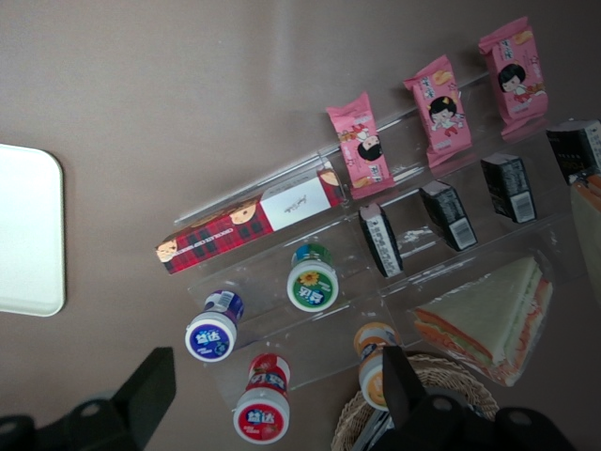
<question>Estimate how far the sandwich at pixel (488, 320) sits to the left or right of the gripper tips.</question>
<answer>7.1 in to the right</answer>
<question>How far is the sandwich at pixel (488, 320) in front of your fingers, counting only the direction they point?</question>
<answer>~6.9 in</answer>
